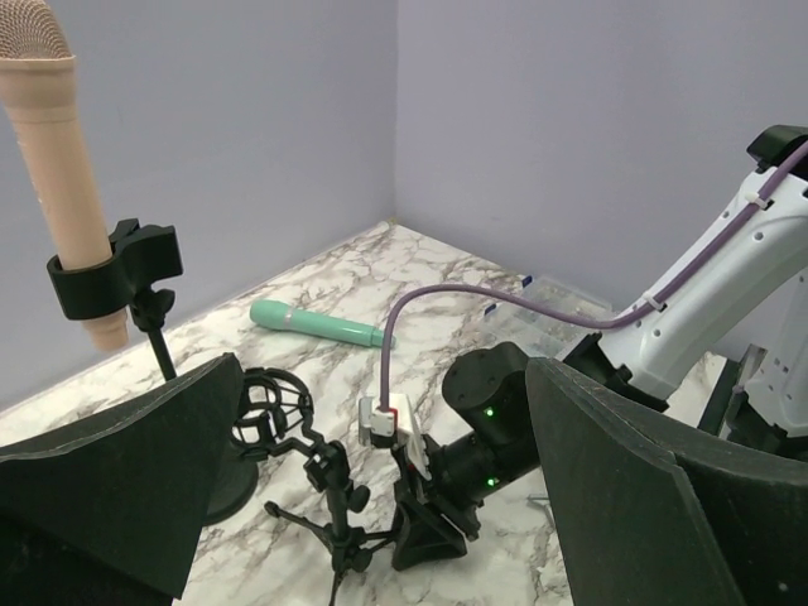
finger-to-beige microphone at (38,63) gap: 28.4 centimeters
